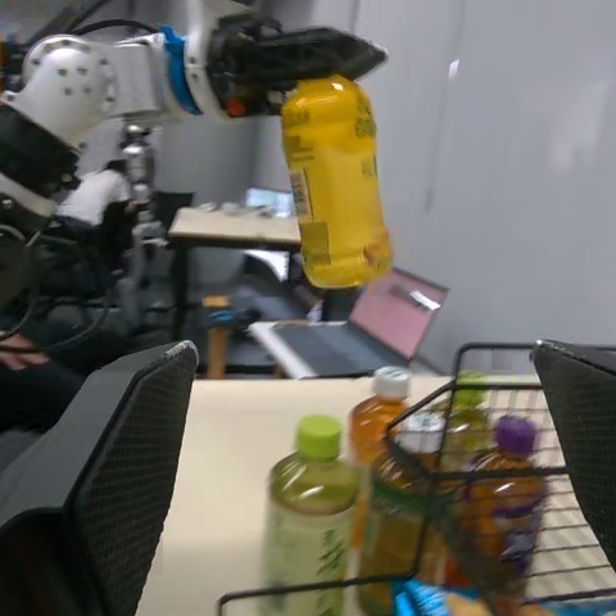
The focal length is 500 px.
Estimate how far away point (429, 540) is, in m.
0.327
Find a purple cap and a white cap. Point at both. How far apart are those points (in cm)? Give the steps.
Purple cap: pixel (516, 433), depth ≈ 34.1 cm
White cap: pixel (392, 381), depth ≈ 40.8 cm
Gap in the image plane ≈ 8.1 cm
Depth gap = 40.8 - 34.1 = 6.7 cm
Distance = sqrt(gap in the image plane^2 + depth gap^2) = sqrt(8.1^2 + 6.7^2) = 10.5 cm
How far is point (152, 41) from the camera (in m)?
0.327
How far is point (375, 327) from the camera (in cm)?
129.4
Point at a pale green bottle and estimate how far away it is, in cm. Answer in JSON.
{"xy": [315, 488], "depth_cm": 31.6}
